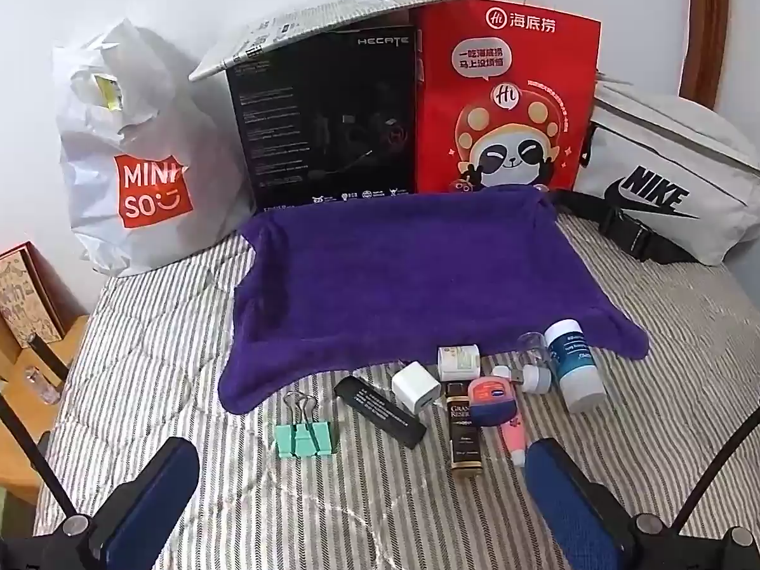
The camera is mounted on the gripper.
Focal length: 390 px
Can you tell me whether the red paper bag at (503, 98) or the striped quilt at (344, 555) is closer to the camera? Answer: Going with the striped quilt.
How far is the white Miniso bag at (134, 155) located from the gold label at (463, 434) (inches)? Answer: About 15.3 inches, straight-line.
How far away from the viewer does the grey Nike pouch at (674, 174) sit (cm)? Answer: Roughly 35.7 centimetres.
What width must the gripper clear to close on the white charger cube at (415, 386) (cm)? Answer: 3.4 centimetres wide.
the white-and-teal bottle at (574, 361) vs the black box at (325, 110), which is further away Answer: Farther: the black box
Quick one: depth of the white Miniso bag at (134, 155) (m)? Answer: Close to 0.306 metres.
